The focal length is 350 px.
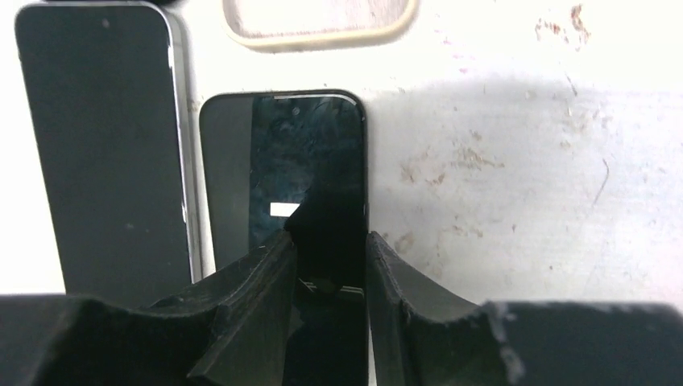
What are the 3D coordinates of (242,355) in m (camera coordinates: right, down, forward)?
(-0.020, 0.033, 0.072)

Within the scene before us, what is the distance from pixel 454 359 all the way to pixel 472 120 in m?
0.122

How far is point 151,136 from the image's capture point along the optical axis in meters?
0.150

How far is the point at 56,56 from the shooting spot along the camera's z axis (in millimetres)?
146

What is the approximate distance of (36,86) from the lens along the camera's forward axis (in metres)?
0.150

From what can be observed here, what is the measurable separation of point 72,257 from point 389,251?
0.160 m

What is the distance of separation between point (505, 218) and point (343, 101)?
85mm

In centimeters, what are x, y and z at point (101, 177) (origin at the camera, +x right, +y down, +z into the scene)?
(-10.9, -0.9, 15.8)

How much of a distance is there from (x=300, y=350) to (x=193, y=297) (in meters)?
0.108

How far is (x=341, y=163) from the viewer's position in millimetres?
147

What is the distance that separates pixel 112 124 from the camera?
0.495ft

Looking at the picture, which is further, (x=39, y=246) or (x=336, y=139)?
(x=39, y=246)

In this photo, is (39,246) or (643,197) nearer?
(643,197)

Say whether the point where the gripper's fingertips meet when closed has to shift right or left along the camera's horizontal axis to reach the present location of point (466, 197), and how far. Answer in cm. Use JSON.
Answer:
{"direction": "right", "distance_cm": 5.9}

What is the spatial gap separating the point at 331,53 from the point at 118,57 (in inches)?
3.48

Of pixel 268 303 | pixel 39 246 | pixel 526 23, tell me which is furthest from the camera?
pixel 39 246

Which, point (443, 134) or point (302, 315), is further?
point (302, 315)

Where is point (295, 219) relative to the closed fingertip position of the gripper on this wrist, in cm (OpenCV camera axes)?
(-1.4, -0.7, 0.6)

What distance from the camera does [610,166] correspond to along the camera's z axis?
139 millimetres

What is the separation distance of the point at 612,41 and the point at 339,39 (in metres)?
0.103

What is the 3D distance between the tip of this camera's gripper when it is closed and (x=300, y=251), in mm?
17

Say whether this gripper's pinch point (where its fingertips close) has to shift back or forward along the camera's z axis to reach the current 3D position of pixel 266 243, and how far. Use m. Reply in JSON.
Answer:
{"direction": "back", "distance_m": 0.027}

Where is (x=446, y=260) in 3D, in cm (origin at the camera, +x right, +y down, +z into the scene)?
(4.8, 2.8, 15.6)

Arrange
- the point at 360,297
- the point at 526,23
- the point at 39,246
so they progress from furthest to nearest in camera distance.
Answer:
the point at 39,246 → the point at 360,297 → the point at 526,23

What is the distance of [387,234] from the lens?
15.7cm

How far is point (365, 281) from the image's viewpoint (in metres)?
0.158

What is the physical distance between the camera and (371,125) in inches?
5.77
